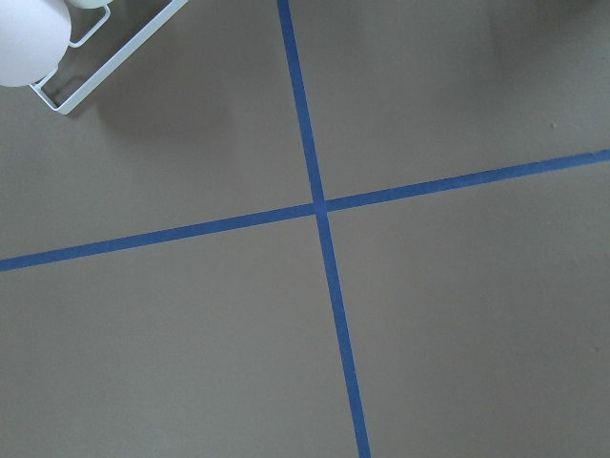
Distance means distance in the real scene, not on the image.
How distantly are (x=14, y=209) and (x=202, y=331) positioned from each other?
0.198 meters

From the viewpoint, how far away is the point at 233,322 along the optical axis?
0.385 metres

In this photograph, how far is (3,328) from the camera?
39.2cm

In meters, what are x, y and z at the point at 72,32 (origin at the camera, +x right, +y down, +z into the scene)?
(-0.202, -0.172, 0.383)

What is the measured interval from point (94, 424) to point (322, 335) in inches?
8.50

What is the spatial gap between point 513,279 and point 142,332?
0.322 meters

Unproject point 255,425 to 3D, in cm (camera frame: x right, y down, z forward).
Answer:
(-4.3, 16.8, 38.4)

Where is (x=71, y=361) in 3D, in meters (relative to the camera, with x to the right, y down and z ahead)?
(-0.206, 0.114, 0.390)

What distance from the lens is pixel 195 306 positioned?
1.265ft

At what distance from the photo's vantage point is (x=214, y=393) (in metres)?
0.386

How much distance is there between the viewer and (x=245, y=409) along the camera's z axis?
0.385 m

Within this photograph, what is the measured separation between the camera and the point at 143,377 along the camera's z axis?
1.272ft

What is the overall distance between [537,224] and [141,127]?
1.146 feet

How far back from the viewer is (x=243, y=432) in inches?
15.15

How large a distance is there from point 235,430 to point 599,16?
47.1cm

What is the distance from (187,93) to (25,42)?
0.411 feet

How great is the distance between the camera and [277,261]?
15.08 inches

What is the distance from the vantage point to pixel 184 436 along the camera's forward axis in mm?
387
